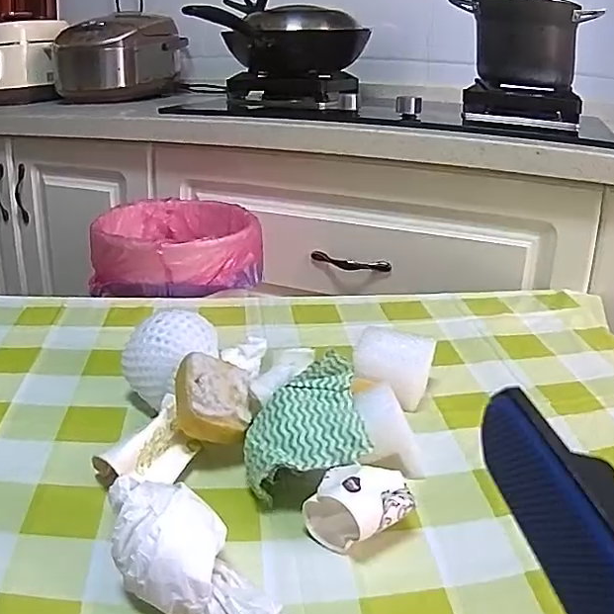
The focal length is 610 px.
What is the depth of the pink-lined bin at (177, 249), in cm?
83.6
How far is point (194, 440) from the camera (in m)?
0.459
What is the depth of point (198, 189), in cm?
103.3
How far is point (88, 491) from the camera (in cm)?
41.8
